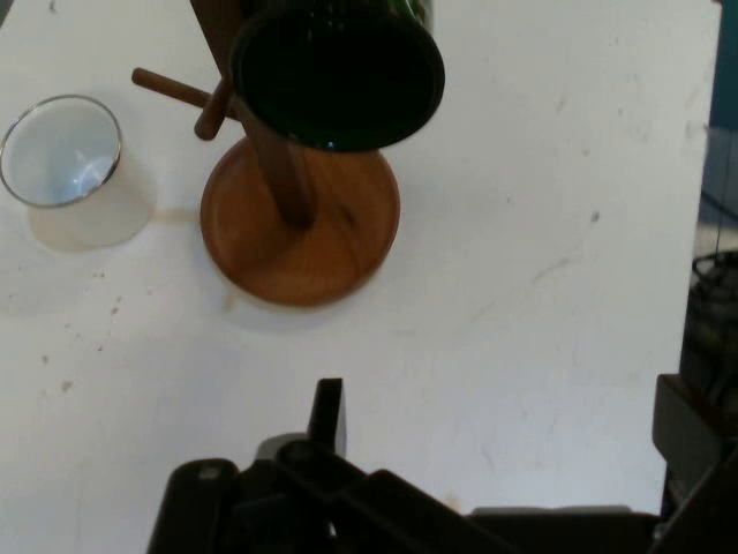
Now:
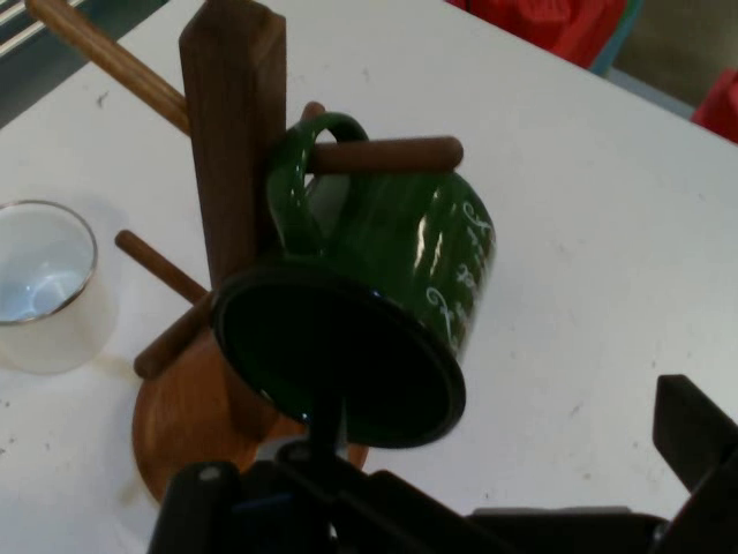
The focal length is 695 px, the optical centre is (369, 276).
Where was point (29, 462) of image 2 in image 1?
[141, 308]
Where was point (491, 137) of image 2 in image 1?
out of view
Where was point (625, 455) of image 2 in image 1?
[612, 129]
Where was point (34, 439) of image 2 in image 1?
[136, 291]
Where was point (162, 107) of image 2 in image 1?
out of view
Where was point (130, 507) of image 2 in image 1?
[234, 310]
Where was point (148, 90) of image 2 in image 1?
out of view
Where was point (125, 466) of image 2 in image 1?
[215, 285]
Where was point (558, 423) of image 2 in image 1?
[549, 125]
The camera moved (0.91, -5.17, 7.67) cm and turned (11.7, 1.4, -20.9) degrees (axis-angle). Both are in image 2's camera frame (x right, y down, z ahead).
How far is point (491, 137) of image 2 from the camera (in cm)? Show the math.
Same point in image 1: out of view, so can't triangulate
Estimated depth ~ 61.5 cm
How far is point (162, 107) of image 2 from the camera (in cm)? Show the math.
Same point in image 1: out of view, so can't triangulate
Estimated depth ~ 22.2 cm
